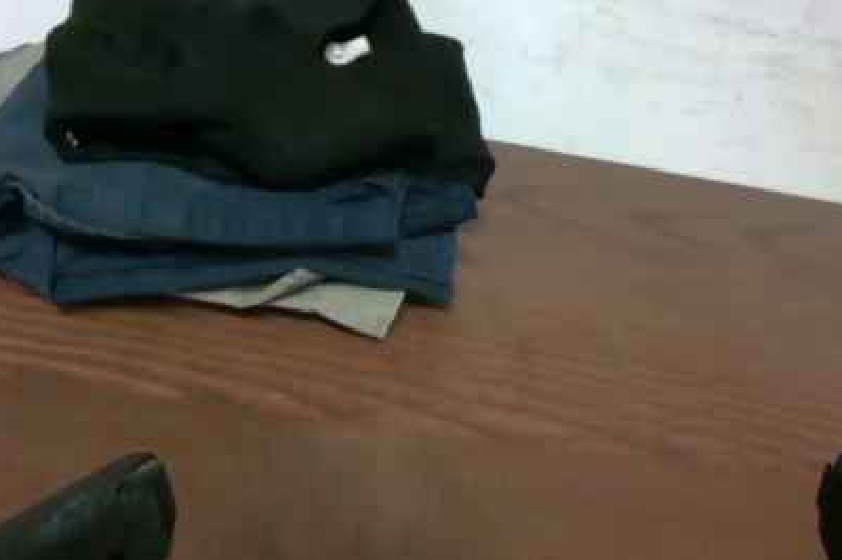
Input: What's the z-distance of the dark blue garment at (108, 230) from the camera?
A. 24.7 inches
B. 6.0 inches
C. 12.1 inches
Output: C. 12.1 inches
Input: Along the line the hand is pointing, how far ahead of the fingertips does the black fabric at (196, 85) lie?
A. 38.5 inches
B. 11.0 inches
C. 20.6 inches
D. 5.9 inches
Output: B. 11.0 inches
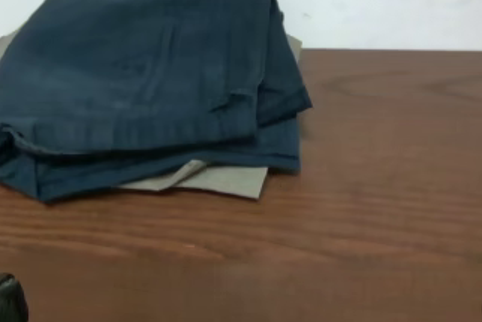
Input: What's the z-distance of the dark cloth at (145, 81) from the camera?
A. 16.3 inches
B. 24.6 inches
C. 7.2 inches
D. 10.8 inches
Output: A. 16.3 inches
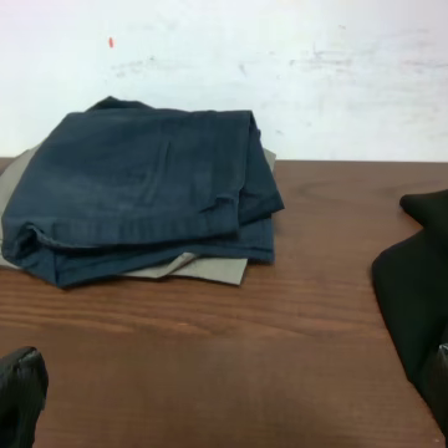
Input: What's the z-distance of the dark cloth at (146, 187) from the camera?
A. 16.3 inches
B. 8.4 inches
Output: A. 16.3 inches
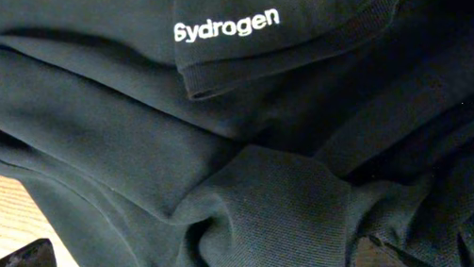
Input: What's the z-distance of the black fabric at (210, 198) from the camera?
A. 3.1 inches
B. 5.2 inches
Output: B. 5.2 inches
